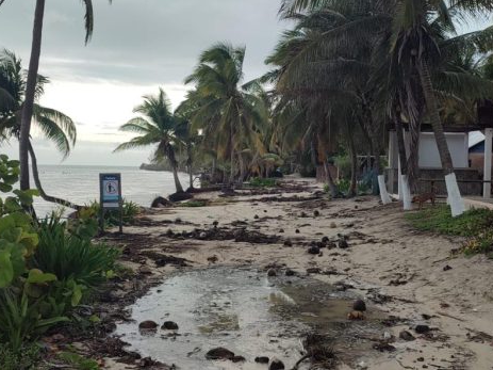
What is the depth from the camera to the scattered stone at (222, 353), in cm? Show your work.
Edges: (205, 354), (234, 353)
Actual span across the view ~ 25.2 cm
Span in pixels = sqrt((234 - 205)**2 + (354 - 353)**2) = 29 px
Focal length ~ 550 px
Distance = focal length * actual span / span in pixels = 550 * 25.2 / 29 = 477.9 cm
